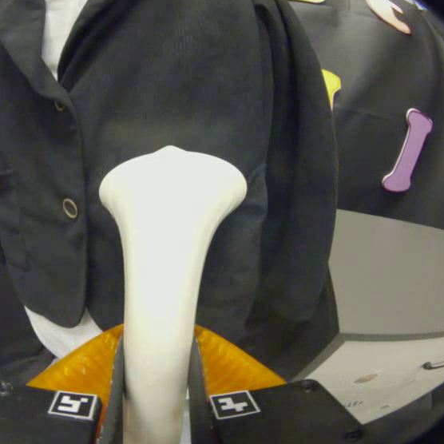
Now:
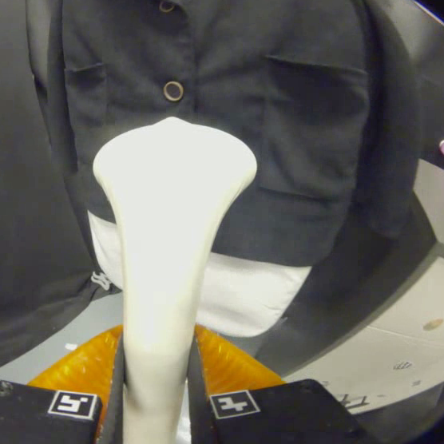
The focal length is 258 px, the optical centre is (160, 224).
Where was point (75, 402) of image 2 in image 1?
on the gripper
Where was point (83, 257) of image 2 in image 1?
hidden
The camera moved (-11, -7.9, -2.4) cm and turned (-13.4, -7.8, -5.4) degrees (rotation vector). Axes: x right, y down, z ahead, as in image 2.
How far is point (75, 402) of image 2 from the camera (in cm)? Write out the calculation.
Same point in image 1: it moves with the camera, so can't triangulate
Depth by eye ~ 5.8 cm
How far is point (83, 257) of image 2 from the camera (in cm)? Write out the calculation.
Same point in image 1: hidden, so can't triangulate
Depth by eye ~ 103.9 cm
